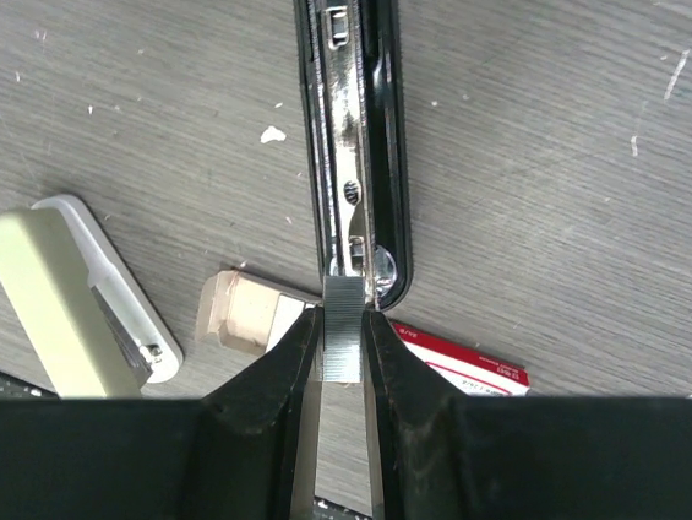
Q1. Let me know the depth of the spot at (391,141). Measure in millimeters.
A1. ~183 millimeters

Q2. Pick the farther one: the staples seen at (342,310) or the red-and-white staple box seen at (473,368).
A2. the red-and-white staple box

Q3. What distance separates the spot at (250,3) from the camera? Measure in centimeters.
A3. ~18.4 centimeters

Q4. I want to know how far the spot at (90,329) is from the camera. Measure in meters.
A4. ~0.207 meters

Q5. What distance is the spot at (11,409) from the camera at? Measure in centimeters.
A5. ~3.4 centimeters

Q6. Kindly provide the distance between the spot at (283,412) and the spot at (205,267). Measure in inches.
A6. ~6.9 inches

